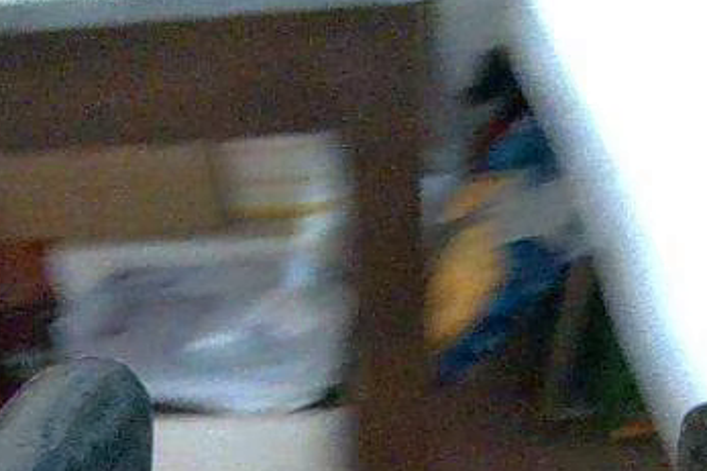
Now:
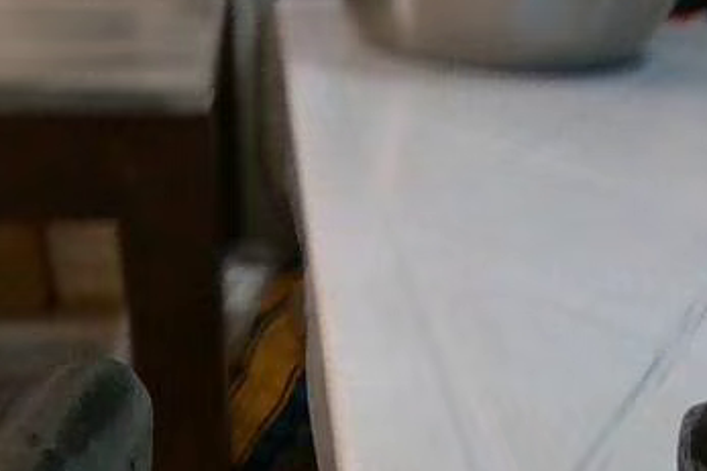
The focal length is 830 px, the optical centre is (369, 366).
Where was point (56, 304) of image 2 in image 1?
[233, 222]
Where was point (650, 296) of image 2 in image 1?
out of view
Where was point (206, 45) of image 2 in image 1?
out of view
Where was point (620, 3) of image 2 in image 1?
out of view
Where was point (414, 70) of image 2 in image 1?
out of view
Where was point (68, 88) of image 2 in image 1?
out of view
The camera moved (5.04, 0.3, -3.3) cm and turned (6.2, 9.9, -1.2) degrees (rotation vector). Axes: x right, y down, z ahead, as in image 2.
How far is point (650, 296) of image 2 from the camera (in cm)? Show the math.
In image 1: out of view, so can't triangulate
Estimated depth ≈ 25.6 cm
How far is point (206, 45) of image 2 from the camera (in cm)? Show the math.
In image 1: out of view, so can't triangulate
Estimated depth ≈ 50.2 cm
